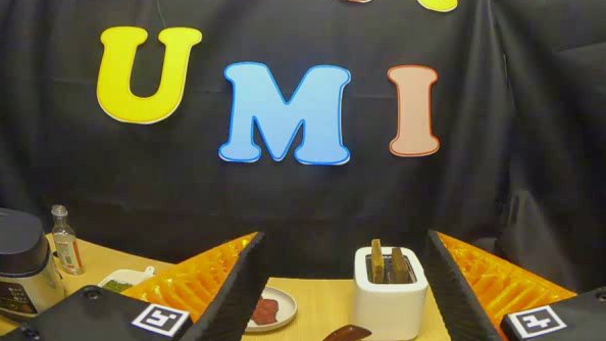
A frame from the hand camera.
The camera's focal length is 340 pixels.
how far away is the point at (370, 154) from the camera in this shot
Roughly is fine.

902 mm or so.

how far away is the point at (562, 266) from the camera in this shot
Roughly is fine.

668 mm or so.

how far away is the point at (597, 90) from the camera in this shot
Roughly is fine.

559 mm or so.

